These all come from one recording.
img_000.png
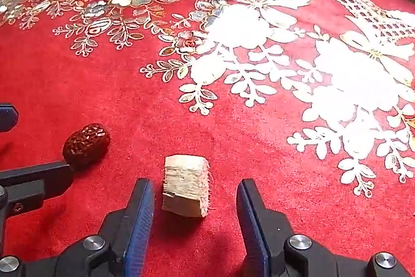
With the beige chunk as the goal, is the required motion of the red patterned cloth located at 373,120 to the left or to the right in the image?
Left.
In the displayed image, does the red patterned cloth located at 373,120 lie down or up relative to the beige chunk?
Up.
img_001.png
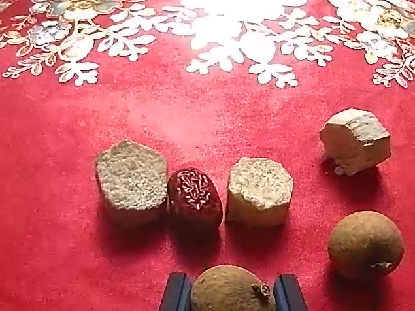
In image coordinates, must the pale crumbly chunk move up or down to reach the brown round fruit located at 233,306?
Down.
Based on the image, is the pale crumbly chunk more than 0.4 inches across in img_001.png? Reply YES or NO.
YES.
